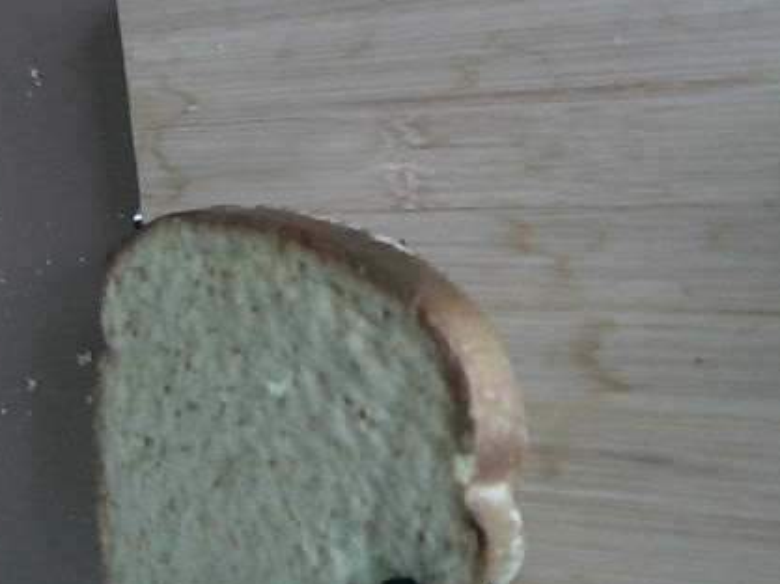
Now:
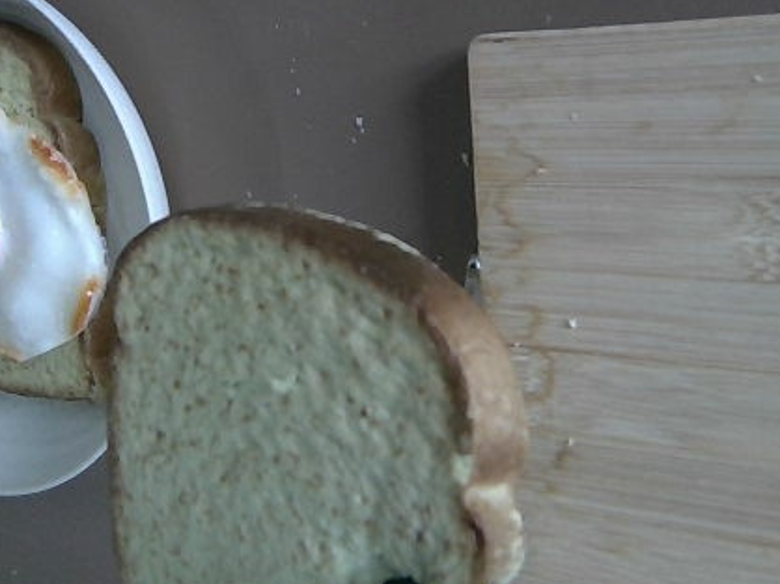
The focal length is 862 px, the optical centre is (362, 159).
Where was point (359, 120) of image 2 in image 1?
[34, 71]
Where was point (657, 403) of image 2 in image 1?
hidden
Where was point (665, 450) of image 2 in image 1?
hidden
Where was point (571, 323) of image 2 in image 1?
hidden
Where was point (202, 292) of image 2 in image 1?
moved
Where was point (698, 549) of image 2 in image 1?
hidden
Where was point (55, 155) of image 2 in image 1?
out of view
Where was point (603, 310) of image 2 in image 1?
hidden
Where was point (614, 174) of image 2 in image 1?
[262, 107]
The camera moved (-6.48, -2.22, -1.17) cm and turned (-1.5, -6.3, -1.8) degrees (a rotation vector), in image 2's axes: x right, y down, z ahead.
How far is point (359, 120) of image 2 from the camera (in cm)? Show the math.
Same point in image 1: (34, 71)
Lens distortion: small
Corrected for the turn = (34, 71) rotated by (1.5, 6.3, 1.8) degrees = (141, 43)
Parallax in x = 141 - 359 = -218 px
Pixels from centre = 141 - 362 = -221 px
Depth = (focal length * move right - pixels from centre * move ahead) / parallax = (862 * (-6.48) - (-221) * (-1.17)) / (-218) = (-5585.76 - 258.57) / (-218) = -5844.33 / (-218) = 26.8 cm
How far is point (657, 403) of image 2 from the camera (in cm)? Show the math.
Same point in image 1: hidden, so can't triangulate
Depth: about 21.9 cm
